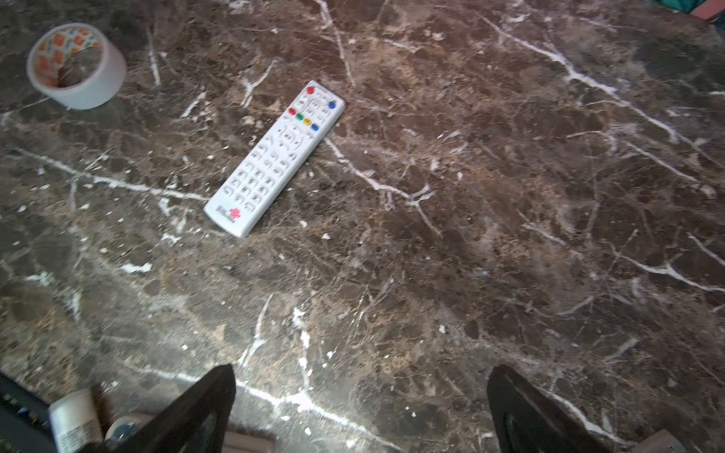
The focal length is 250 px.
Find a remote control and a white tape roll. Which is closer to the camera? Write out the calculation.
Remote control: at (247, 192), depth ≈ 26.1 cm
White tape roll: at (69, 38), depth ≈ 30.8 cm
Compare the depths: 26.1 < 30.8
Closer: remote control
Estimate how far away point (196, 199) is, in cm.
28.5
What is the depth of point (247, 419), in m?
0.24
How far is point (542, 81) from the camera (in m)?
0.31
